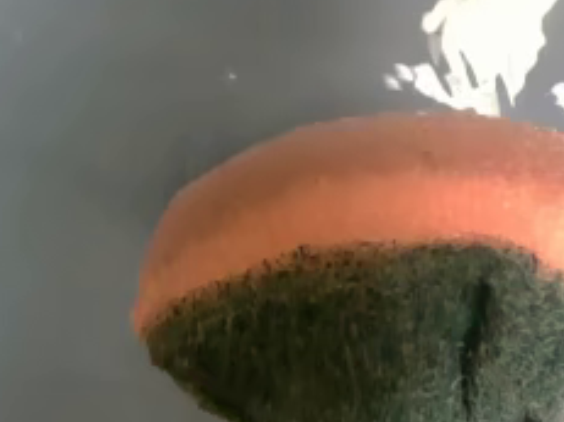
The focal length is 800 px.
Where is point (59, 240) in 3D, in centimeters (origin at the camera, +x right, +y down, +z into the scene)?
(-4.9, 0.6, 18.9)

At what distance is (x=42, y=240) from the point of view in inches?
7.44

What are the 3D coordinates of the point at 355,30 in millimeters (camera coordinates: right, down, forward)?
(17, -41, 176)

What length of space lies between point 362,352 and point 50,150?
0.13 metres

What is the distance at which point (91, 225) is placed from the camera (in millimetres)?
188

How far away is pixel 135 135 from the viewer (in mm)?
184

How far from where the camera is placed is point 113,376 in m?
0.19

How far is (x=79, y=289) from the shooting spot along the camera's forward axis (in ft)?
0.62

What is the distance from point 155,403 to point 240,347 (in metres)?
0.13

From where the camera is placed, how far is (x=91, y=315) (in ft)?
0.63

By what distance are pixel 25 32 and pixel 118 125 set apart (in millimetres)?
27

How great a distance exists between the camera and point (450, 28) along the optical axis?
0.17m

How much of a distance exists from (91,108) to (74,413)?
0.233 feet

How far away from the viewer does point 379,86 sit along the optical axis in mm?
178
